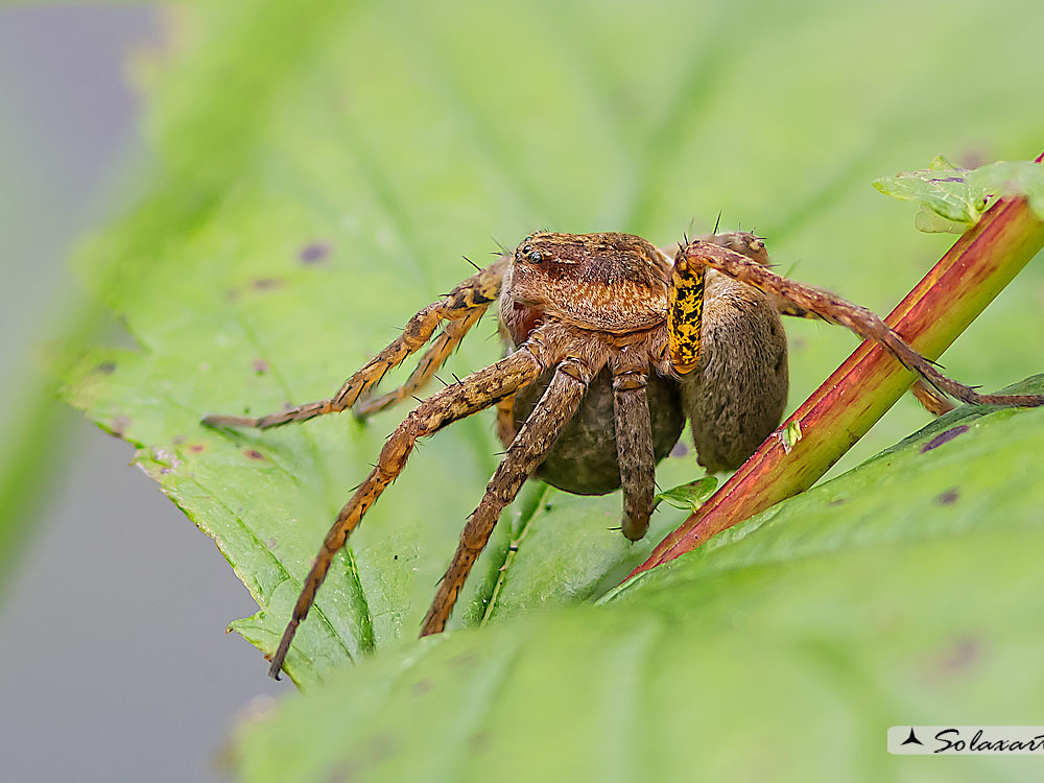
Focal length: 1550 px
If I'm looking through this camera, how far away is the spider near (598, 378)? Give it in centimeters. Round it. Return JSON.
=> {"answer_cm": 7}
